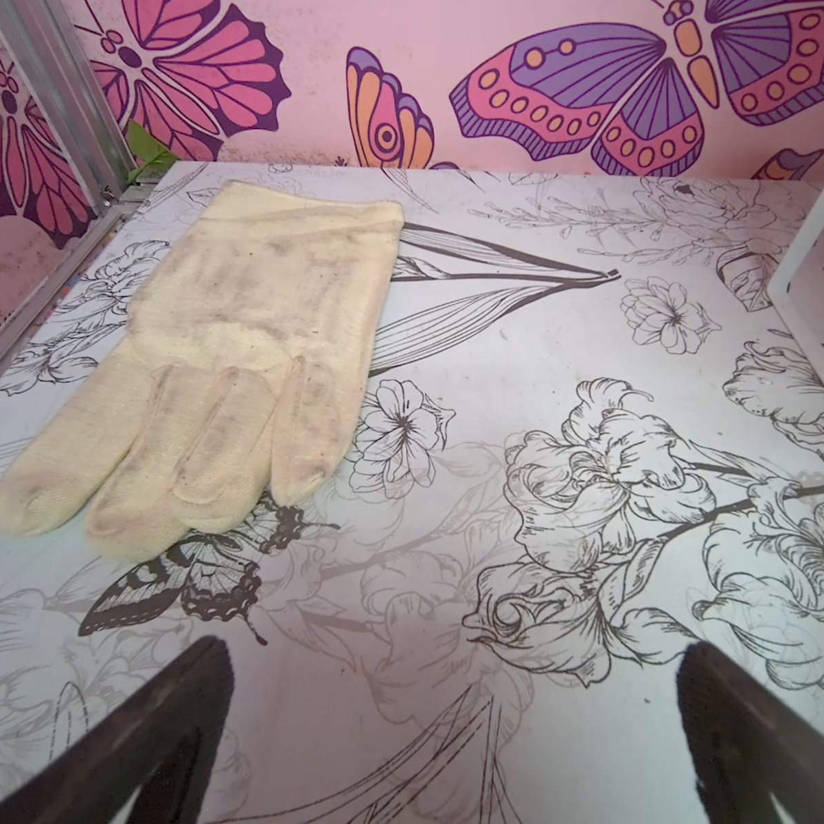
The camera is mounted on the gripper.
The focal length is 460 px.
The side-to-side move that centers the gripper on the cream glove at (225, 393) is 11 centimeters left.
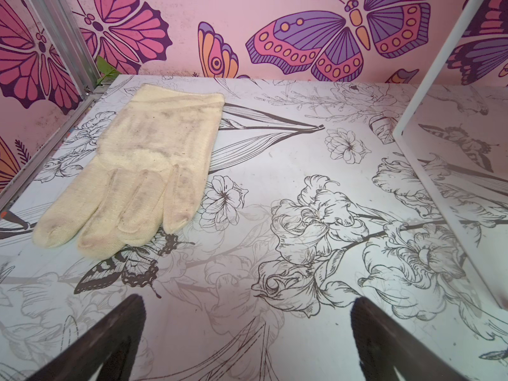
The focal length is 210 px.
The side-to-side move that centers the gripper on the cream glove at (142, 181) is 11 centimeters left.
